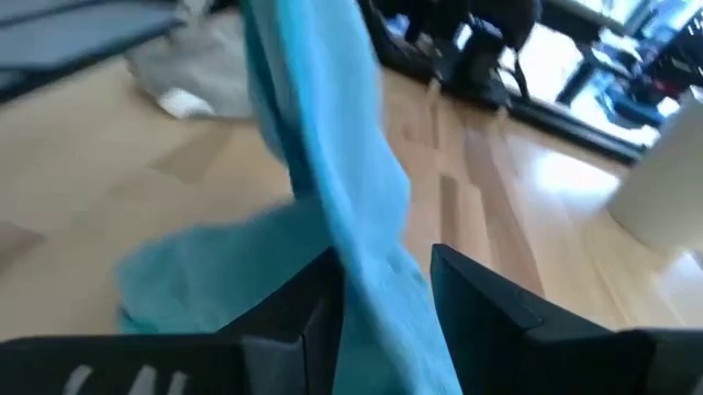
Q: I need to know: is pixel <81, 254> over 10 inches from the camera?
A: no
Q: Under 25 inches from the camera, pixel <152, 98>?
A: yes
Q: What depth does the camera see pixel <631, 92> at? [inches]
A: 112.3 inches
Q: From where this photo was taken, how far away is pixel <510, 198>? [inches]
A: 14.4 inches
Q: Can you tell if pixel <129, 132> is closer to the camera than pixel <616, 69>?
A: yes
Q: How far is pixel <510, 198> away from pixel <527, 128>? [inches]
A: 8.8 inches
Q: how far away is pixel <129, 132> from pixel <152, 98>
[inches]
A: 2.0 inches
